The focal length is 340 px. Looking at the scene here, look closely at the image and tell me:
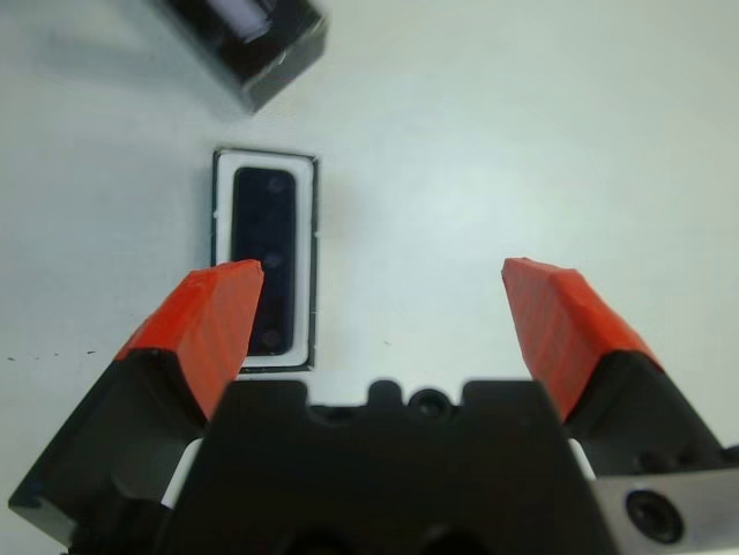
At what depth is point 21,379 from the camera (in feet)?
0.531

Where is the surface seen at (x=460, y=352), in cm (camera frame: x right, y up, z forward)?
(5.0, -3.3, 21.6)

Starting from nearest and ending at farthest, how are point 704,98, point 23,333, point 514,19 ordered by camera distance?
point 23,333, point 514,19, point 704,98

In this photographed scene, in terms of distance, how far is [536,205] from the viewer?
224mm

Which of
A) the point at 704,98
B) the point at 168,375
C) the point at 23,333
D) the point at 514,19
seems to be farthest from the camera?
the point at 704,98

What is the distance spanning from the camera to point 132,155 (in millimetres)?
170

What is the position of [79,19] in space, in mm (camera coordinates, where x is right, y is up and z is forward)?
(-148, 137, 161)

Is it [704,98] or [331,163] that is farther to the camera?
[704,98]

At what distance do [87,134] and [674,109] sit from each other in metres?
0.372

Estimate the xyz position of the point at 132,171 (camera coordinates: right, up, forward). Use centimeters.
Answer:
(-12.4, 6.3, 17.0)

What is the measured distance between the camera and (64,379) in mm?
166

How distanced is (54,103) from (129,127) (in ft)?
0.116

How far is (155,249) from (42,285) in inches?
2.11

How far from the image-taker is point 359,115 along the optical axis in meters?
0.195

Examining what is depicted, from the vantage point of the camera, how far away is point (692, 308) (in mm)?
258

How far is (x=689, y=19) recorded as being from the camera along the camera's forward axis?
0.247m

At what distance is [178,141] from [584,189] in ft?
0.811

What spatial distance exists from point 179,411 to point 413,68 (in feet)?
0.694

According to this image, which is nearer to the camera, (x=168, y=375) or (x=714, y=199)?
(x=168, y=375)

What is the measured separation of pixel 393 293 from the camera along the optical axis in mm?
205

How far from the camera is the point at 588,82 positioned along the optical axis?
22.8cm

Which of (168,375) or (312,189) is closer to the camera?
(168,375)

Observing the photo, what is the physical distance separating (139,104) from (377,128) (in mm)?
122
